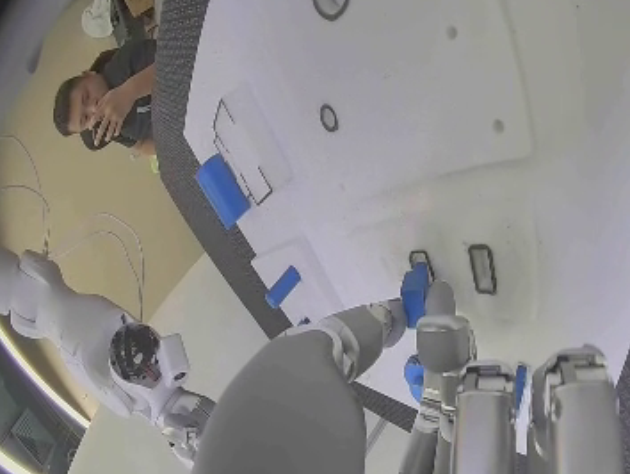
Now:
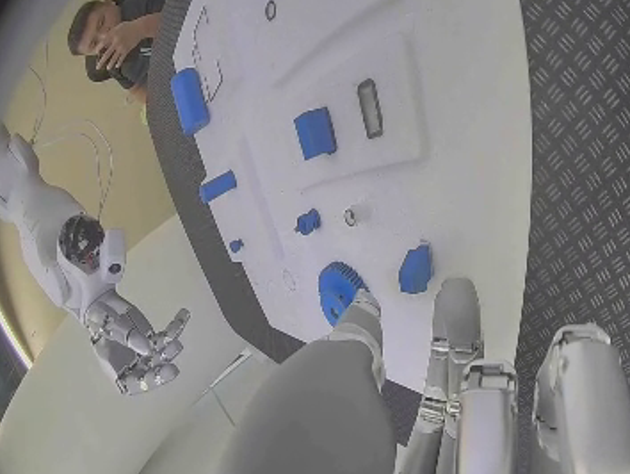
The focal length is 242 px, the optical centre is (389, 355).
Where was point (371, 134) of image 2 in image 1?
[480, 289]
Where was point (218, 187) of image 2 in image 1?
[283, 289]
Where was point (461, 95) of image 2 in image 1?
[584, 278]
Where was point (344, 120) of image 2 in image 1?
[448, 268]
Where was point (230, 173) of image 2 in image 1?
[292, 269]
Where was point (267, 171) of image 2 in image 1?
[338, 272]
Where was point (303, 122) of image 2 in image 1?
[406, 279]
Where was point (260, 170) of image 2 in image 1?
[328, 268]
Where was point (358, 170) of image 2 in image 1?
[463, 312]
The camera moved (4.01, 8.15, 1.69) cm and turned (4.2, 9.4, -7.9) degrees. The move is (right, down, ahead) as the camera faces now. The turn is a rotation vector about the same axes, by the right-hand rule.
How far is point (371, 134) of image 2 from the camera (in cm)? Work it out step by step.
Same point in image 1: (480, 289)
Lens distortion: too large to triangulate
Depth by eye ≈ 10.8 cm
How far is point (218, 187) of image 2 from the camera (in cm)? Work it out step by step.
Same point in image 1: (283, 289)
Lens distortion: too large to triangulate
Depth by eye ≈ 17.9 cm
